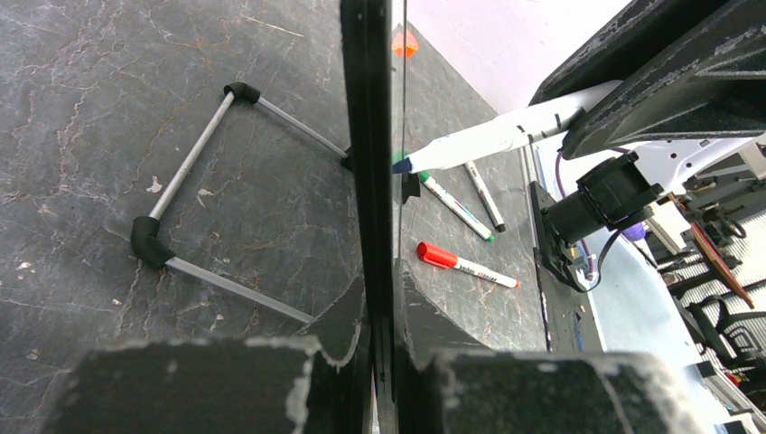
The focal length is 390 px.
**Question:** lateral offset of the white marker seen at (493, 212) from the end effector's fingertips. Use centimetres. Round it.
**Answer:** 13 centimetres to the right.

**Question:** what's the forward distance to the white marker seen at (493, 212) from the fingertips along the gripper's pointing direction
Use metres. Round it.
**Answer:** About 0.22 metres.

